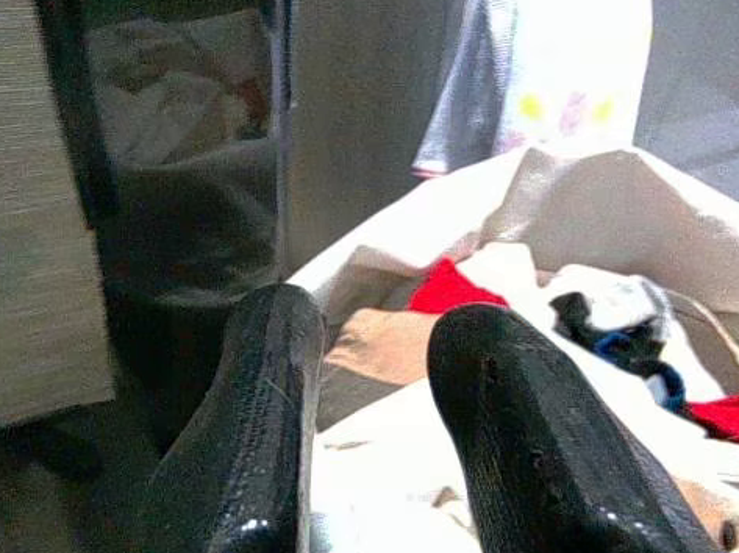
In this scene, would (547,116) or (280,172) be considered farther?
(547,116)

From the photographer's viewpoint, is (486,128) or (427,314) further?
(486,128)

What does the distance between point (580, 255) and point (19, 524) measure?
31.01 inches

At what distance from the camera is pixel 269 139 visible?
0.35 metres

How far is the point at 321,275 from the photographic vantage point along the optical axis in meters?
0.33

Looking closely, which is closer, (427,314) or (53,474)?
(427,314)

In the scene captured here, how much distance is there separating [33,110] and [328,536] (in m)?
0.21

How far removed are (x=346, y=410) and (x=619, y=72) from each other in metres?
0.47

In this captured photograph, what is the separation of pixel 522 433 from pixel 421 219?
1.057 feet

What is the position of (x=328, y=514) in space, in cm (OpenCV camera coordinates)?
(-1.7, 9.5, 24.9)

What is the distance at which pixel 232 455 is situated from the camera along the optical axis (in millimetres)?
61

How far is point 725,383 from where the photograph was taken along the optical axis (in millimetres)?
426

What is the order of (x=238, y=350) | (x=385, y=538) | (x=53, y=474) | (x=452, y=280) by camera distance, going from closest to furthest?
(x=238, y=350) → (x=385, y=538) → (x=452, y=280) → (x=53, y=474)

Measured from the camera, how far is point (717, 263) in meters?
0.43

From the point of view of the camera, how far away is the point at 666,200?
0.44m

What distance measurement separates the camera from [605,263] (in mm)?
471

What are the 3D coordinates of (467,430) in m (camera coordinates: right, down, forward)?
(0.014, 0.022, 0.090)

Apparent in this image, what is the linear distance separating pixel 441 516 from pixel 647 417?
5.17 inches

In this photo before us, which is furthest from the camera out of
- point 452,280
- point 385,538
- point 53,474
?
point 53,474

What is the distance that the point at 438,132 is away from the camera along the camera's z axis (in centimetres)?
63.5

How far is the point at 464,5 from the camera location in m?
0.58

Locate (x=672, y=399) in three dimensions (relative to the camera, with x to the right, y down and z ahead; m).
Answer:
(0.183, 0.074, 0.390)
